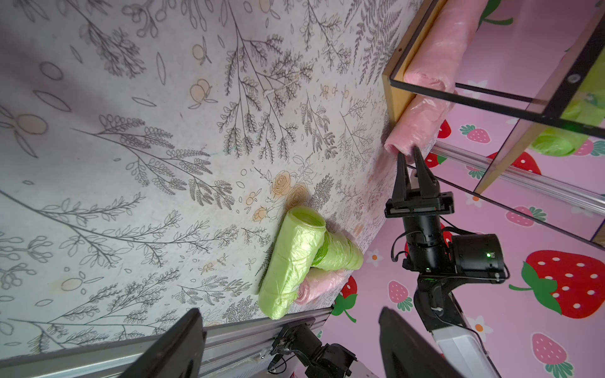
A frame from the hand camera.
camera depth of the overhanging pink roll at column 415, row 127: 348 millimetres
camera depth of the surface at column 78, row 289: 129 millimetres
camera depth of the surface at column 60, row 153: 98 millimetres
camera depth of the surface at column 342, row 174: 322 millimetres
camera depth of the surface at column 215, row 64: 129 millimetres
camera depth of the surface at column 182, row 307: 202 millimetres
